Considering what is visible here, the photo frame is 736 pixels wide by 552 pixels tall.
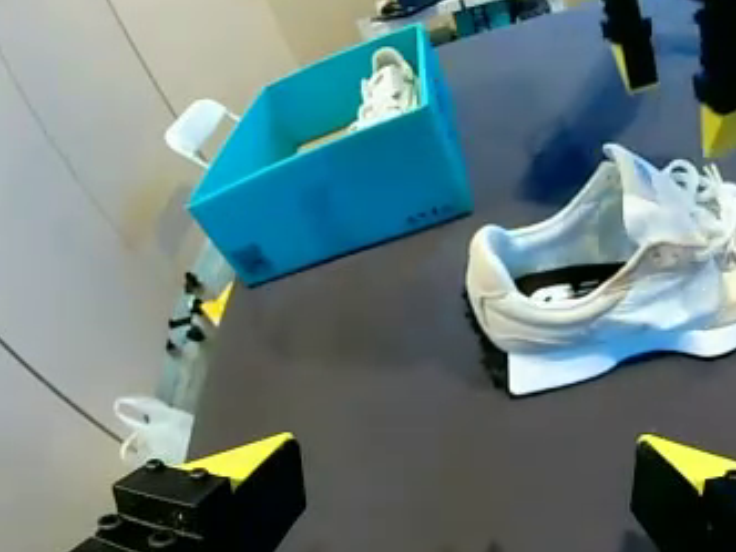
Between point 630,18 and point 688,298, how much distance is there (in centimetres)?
18.2

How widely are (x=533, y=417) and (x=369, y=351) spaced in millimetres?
171

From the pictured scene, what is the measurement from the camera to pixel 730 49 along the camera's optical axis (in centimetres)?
14.1

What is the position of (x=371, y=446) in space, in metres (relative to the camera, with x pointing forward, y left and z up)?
(0.362, 0.001, -0.137)

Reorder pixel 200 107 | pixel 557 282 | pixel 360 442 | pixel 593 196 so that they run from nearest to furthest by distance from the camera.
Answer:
pixel 593 196 → pixel 557 282 → pixel 360 442 → pixel 200 107

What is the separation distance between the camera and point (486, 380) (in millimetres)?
355

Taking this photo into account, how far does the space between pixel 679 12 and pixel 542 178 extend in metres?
0.614

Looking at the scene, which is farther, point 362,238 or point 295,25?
point 295,25

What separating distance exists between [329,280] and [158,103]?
2273 millimetres

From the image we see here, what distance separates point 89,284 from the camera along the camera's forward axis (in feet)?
5.237

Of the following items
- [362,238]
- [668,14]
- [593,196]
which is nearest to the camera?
[593,196]

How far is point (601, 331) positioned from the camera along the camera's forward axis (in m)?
0.274

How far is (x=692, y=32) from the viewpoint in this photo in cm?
60.0

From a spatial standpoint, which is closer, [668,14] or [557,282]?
[557,282]

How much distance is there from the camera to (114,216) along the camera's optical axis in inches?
72.56

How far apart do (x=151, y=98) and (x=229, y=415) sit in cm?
230.8

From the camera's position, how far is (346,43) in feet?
8.069

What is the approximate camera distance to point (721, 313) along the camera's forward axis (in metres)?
0.248

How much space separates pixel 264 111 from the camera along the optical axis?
760mm

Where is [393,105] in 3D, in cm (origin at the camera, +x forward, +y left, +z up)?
(56.5, -2.6, 21.4)

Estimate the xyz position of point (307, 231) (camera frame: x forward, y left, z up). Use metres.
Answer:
(0.531, 0.070, 0.050)

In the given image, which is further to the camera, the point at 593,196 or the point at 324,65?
the point at 324,65

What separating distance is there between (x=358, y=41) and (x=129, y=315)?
72.99 inches
